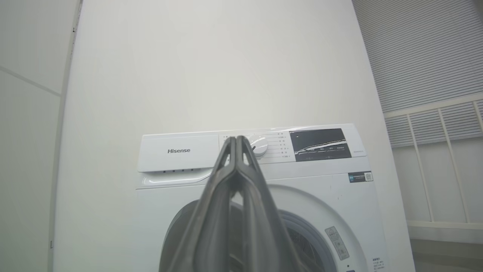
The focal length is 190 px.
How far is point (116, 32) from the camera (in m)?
1.201
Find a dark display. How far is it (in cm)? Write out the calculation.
Location: (319, 144)
Opposite edges: (319, 129), (321, 159)
Size in the image = √((321 − 319)² + (159 − 129)²) = 30 px
Actual size ≈ 8.3 cm
Distance from the camera = focal length × actual size / size in the image = 190 × 8.3 / 30 = 52.6 cm
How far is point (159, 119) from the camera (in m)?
1.086
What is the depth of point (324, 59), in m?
1.252
